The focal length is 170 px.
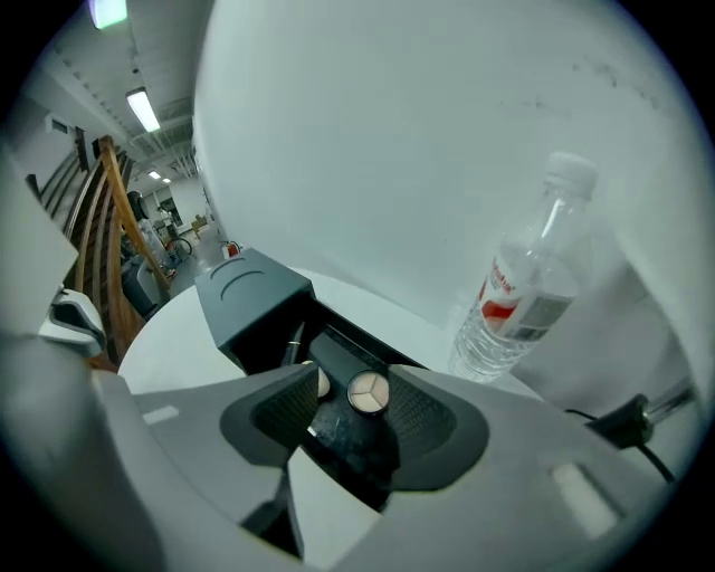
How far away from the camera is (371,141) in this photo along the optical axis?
161 millimetres

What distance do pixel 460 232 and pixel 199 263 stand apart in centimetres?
361.0

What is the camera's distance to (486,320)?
113 mm

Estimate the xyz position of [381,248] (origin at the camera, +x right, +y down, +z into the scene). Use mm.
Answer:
(41, -52, 243)

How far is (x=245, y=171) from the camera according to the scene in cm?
49.8

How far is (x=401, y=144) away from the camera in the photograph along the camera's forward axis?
142mm

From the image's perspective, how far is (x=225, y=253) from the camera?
159.9cm

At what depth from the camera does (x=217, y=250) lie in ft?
8.671

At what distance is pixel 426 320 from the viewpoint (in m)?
0.247

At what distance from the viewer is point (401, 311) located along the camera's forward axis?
272 mm

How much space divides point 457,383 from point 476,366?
104 millimetres

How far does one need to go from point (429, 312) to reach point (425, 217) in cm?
13.5

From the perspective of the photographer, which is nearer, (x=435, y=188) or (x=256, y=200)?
(x=435, y=188)

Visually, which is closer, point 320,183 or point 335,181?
point 335,181

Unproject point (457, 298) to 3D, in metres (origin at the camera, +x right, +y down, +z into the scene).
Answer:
(0.128, 0.018, 0.189)

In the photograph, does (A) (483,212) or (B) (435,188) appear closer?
(A) (483,212)

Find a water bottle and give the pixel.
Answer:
(525,292)

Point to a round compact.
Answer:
[368,391]

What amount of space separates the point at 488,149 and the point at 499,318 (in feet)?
0.445
